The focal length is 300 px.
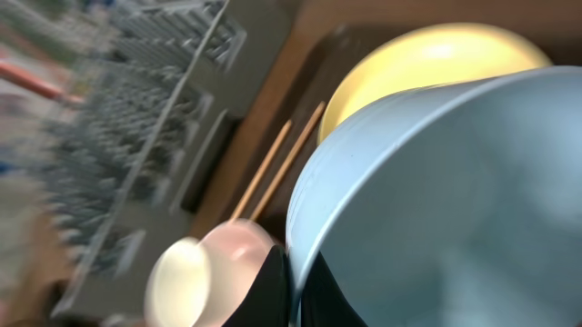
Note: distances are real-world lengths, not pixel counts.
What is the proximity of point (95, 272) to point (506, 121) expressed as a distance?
0.400 metres

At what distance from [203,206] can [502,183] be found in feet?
1.135

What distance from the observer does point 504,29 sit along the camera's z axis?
0.832 feet

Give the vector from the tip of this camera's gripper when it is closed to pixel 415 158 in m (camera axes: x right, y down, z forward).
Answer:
(0.056, -0.036, 0.036)

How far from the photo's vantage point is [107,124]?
618 mm

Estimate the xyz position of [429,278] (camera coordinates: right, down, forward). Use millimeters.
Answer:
(69, 57, 144)

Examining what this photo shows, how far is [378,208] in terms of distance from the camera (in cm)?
13.9

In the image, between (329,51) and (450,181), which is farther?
(329,51)

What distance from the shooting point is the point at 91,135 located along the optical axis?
25.16 inches

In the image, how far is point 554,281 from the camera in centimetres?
12.1

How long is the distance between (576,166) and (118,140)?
0.641 metres

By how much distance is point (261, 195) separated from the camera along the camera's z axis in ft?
1.119

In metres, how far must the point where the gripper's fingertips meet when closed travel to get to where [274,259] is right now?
0.016

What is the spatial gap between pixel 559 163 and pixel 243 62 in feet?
1.152

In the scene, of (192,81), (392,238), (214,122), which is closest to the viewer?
(392,238)

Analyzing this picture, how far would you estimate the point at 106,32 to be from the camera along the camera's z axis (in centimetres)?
66.8

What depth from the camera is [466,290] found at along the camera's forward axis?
138 millimetres

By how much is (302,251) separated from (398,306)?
0.093 meters

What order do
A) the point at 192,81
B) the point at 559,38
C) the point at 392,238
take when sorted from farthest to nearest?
the point at 192,81
the point at 559,38
the point at 392,238

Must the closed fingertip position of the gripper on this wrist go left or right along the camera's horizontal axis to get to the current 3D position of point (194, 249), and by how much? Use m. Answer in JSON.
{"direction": "left", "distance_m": 0.079}

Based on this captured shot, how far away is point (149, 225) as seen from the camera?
1.195ft

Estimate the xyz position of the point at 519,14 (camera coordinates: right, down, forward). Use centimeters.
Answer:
(19.8, -12.6, 25.0)

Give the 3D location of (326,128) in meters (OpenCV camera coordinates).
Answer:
(0.039, -0.034, 0.300)

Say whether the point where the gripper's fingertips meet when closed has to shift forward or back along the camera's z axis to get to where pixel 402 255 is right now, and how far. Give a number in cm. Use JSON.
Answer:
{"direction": "forward", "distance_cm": 5.0}

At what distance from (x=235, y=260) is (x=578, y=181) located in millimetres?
234

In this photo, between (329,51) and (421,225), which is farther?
(329,51)

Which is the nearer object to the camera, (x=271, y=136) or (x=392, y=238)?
(x=392, y=238)
